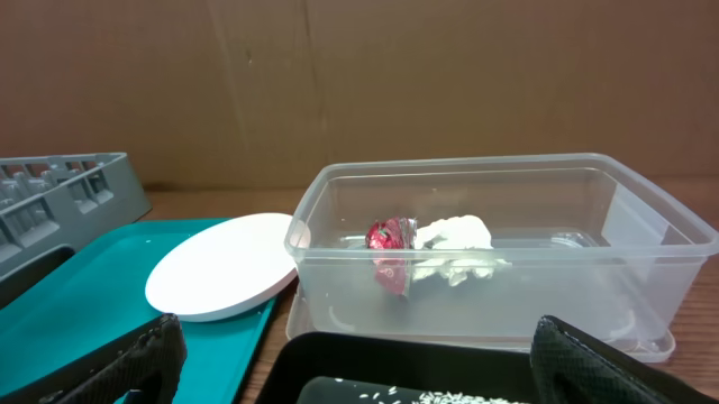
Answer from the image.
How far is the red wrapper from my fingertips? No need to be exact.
31 cm
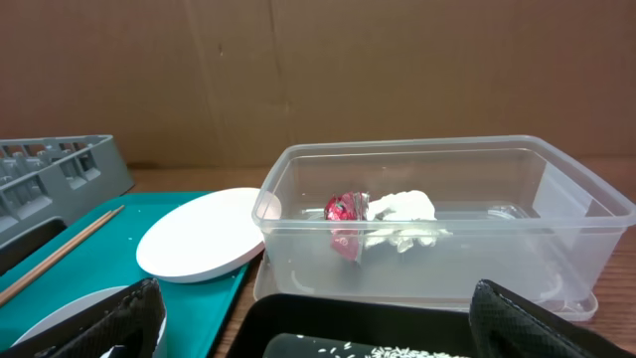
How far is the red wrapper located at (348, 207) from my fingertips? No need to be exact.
31 cm
